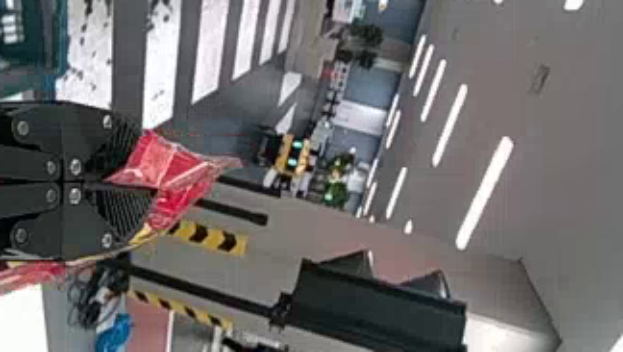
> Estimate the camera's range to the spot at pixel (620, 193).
Estimated at 2326 millimeters.
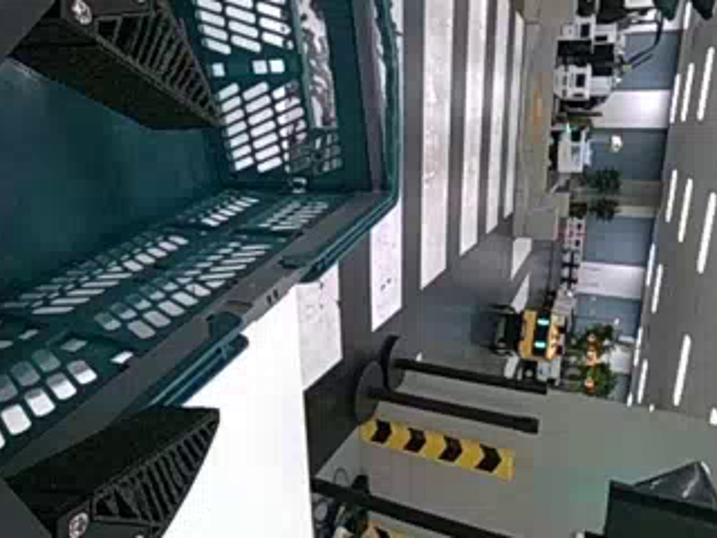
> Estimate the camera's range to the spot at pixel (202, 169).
Estimated at 399 millimeters.
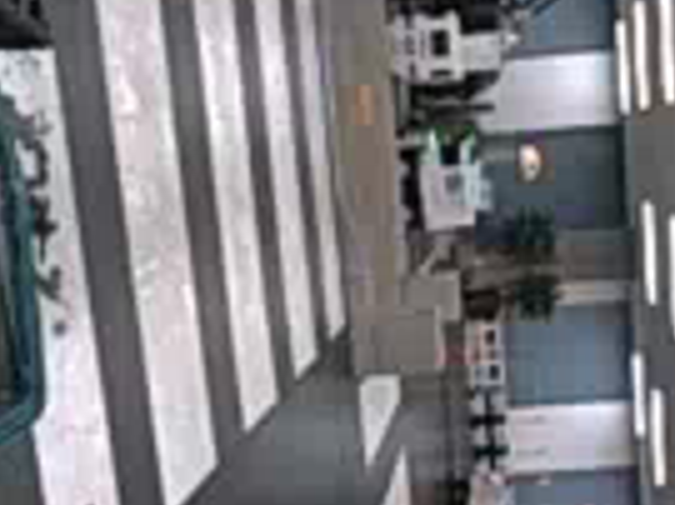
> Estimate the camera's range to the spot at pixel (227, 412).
Estimated at 3938 millimeters.
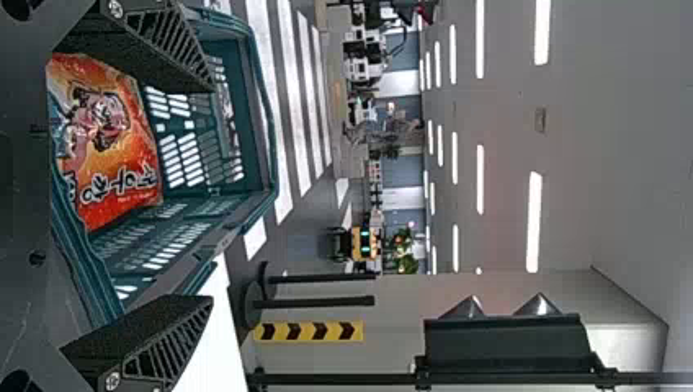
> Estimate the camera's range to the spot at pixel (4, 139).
Estimated at 118 millimeters.
